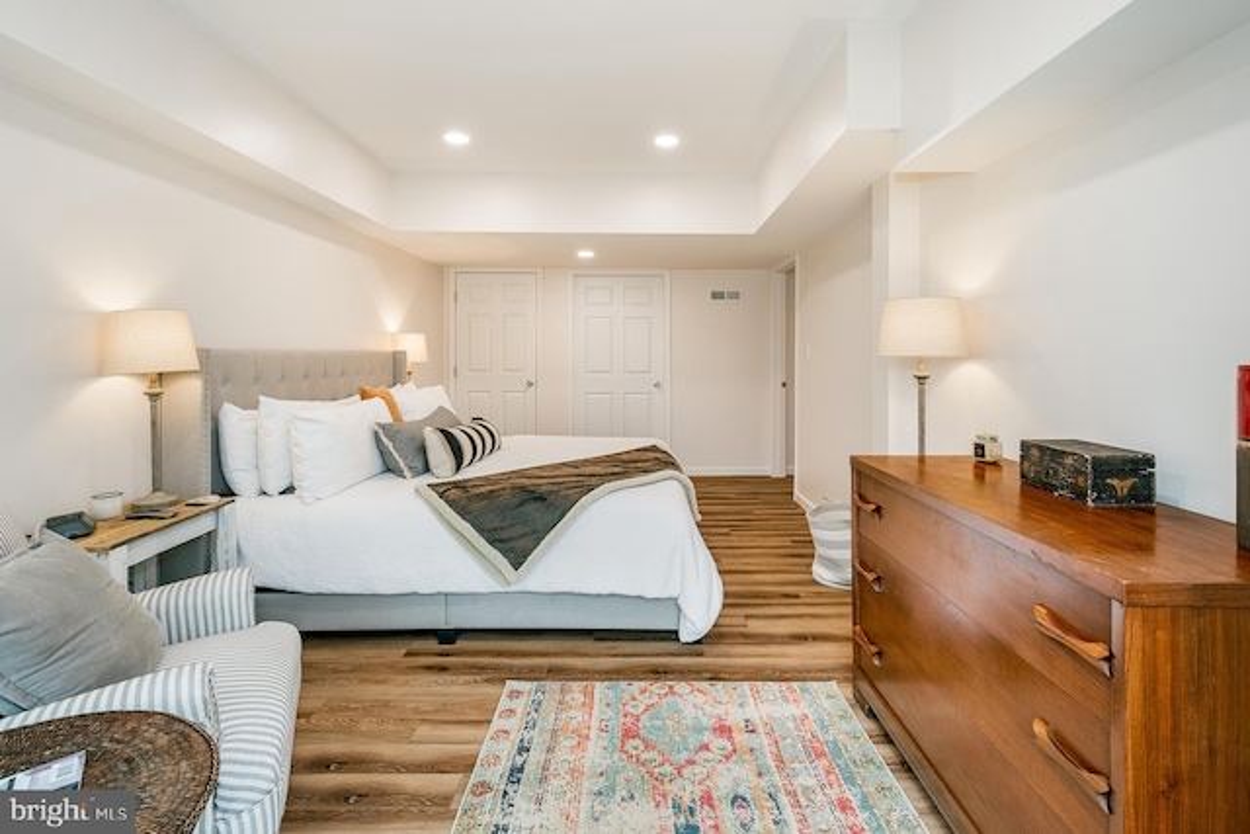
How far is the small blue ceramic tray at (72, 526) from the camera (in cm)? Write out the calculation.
Edges: (45, 529), (93, 520)
Actual span ~ 15.1 cm
Apparent span = sqrt((93 - 45)**2 + (529 - 520)**2) = 49 px
Focal length ~ 610 px
Distance = focal length * actual span / apparent span = 610 * 15.1 / 49 = 188.0 cm
